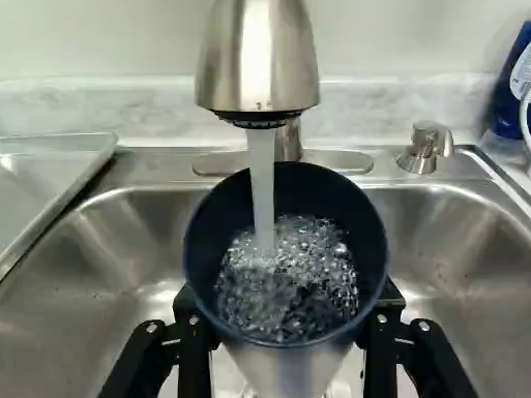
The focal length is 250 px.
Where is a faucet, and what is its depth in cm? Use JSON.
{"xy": [432, 138], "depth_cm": 31.4}
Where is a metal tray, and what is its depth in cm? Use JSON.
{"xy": [8, 186], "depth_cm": 34.0}
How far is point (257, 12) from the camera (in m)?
0.090
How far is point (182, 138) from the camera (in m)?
0.411
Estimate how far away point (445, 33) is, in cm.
34.2
